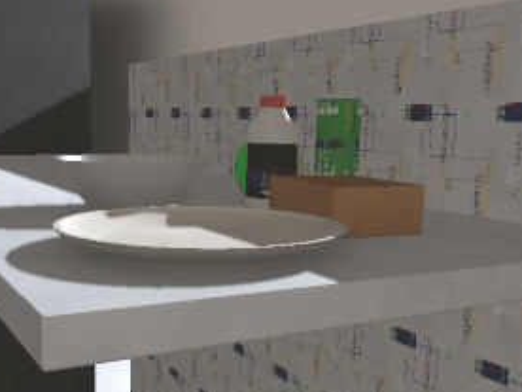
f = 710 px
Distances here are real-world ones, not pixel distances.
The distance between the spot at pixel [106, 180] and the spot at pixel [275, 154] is 7.5 inches.
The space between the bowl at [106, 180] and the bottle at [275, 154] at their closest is 1.4 inches.
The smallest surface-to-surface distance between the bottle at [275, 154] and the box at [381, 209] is 2.1 inches.
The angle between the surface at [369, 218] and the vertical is 0°.
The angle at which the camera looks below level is 6°.
